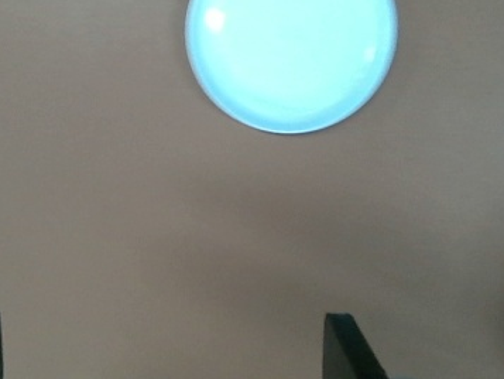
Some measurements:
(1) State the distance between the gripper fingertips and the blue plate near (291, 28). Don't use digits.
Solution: three hundred eighty-nine millimetres
